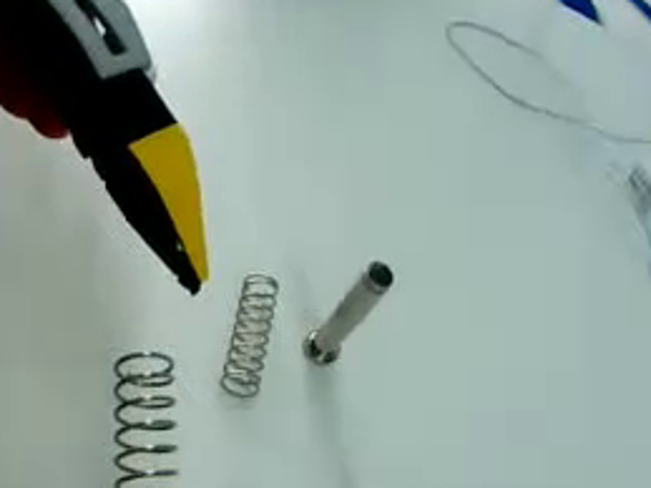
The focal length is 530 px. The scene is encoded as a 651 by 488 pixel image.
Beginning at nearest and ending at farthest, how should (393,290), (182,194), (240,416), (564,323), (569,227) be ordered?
(182,194)
(240,416)
(393,290)
(564,323)
(569,227)

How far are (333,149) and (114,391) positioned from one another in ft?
0.64

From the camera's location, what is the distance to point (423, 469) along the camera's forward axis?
0.21 meters

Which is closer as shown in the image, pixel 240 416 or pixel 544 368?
pixel 240 416

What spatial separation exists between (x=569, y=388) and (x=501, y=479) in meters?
0.08

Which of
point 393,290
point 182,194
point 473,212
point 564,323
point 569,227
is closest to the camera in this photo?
point 182,194

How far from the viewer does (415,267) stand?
283mm

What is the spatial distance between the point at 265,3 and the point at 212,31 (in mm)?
81

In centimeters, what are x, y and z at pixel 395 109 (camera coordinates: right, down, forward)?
(5.5, -9.5, 37.7)

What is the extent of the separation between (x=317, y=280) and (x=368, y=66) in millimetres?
219

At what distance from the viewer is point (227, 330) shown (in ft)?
0.71

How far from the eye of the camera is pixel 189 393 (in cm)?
19.5

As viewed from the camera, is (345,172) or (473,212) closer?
(345,172)

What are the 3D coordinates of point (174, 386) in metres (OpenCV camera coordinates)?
(-0.057, 0.055, 0.194)

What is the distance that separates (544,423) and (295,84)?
0.26 metres

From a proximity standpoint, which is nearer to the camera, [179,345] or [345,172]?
[179,345]

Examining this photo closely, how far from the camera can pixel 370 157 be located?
32.8 cm

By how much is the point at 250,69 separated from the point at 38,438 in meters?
0.27

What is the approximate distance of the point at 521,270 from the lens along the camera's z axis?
12.61 inches

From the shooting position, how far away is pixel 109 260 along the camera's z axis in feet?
0.71

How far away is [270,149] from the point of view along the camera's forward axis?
0.30m

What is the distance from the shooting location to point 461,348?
0.861 feet

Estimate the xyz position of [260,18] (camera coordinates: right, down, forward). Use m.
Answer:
(-0.043, -0.180, 0.397)
